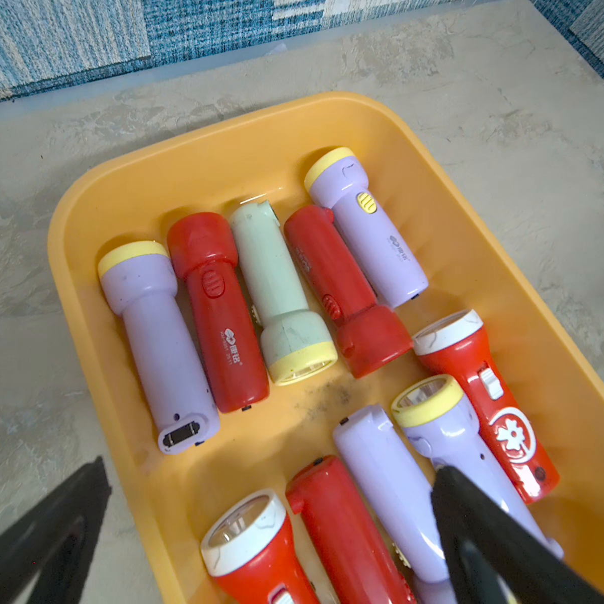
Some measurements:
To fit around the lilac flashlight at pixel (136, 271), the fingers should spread 34 millimetres.
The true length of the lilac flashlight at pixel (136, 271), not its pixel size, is 118 millimetres.
